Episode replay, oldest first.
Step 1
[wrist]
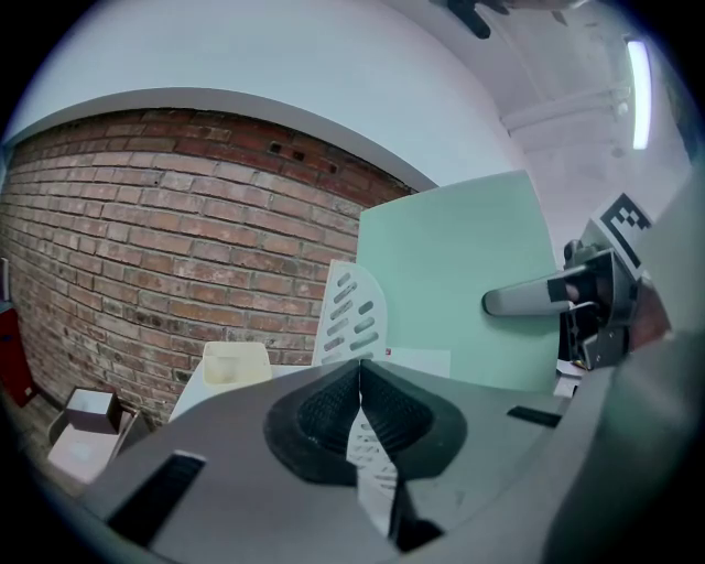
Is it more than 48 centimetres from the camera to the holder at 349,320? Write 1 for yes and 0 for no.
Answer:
0
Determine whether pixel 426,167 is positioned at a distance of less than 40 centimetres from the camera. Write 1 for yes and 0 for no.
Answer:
0
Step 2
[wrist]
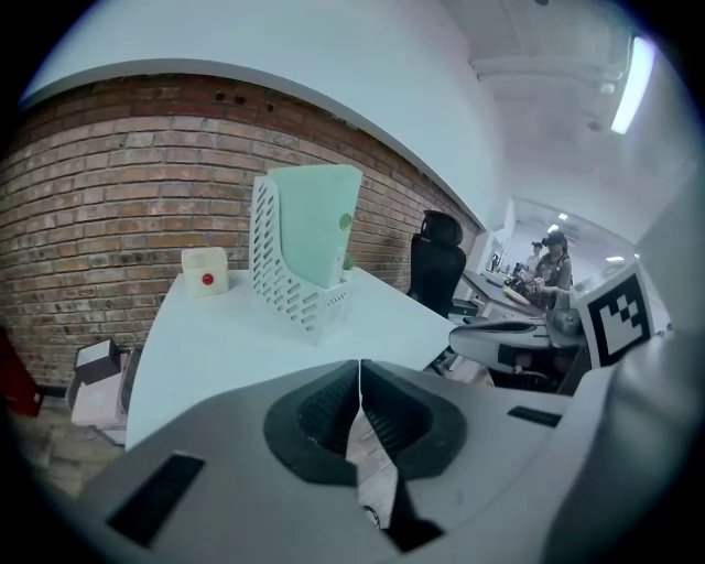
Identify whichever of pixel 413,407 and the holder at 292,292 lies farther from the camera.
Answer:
the holder at 292,292
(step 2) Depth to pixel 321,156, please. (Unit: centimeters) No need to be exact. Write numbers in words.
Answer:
sixty-one centimetres
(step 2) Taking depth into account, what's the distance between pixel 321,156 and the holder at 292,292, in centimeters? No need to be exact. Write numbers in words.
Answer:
sixty-three centimetres
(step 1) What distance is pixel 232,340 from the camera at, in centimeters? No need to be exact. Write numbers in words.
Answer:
forty-one centimetres
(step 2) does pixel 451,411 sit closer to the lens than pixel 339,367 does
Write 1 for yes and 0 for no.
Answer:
1
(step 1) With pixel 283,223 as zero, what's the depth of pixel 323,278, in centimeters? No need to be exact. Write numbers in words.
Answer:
seven centimetres
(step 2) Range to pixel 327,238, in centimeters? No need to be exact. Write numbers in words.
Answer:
twenty-six centimetres
